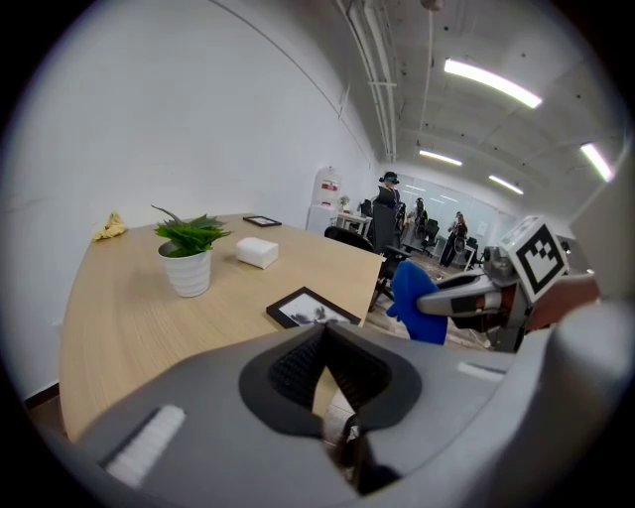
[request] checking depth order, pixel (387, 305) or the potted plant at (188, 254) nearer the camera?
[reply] potted plant at (188, 254)
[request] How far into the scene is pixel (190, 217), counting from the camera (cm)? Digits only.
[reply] 69.7
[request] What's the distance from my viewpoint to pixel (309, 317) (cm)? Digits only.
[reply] 26.3
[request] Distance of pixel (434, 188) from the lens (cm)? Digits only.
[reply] 366.1
